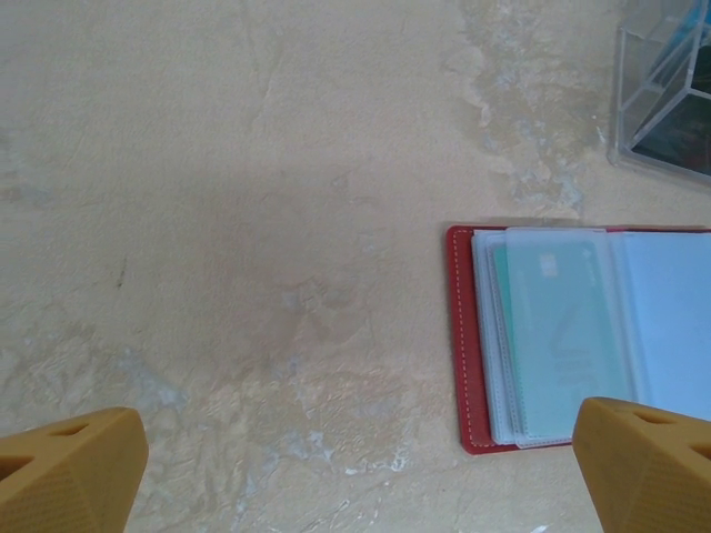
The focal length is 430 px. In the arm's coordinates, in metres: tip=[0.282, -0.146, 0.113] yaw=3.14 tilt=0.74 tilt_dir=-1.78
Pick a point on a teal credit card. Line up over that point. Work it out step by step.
Teal credit card: at (550, 333)
Going straight down, the gripper lands at: (311, 400)
Error right in the picture ~ 0.108 m
Error up in the picture ~ 0.029 m
Picture right, in the arm's axes = (cos(yaw), sin(yaw)) = (cos(3.14), sin(3.14)) = (-1.000, 0.002)
Picture up, in the arm's axes = (-sin(yaw), cos(yaw)) = (-0.002, -1.000)
Move = error right * picture right + error up * picture up = 0.108 * (-1.000, 0.002) + 0.029 * (-0.002, -1.000) = (-0.108, -0.029) m
New position = tip + move = (0.282, -0.146) + (-0.108, -0.029) = (0.174, -0.175) m
Distance to move = sqrt((-0.108)**2 + (-0.029)**2) = 0.112 m
Lined up before the move (within 0.02 m)? 0.112 >= 0.02, so no
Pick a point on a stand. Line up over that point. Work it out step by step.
Stand: at (661, 94)
Going straight down, the gripper lands at: (311, 400)
Error right in the picture ~ 0.168 m
Error up in the picture ~ 0.148 m
Picture right, in the arm's axes = (cos(yaw), sin(yaw)) = (cos(3.14), sin(3.14)) = (-1.000, 0.002)
Picture up, in the arm's axes = (-sin(yaw), cos(yaw)) = (-0.002, -1.000)
Move = error right * picture right + error up * picture up = 0.168 * (-1.000, 0.002) + 0.148 * (-0.002, -1.000) = (-0.168, -0.148) m
New position = tip + move = (0.282, -0.146) + (-0.168, -0.148) = (0.114, -0.294) m
Distance to move = sqrt((-0.168)**2 + (-0.148)**2) = 0.224 m
Lined up before the move (within 0.02 m)? 0.224 >= 0.02, so no
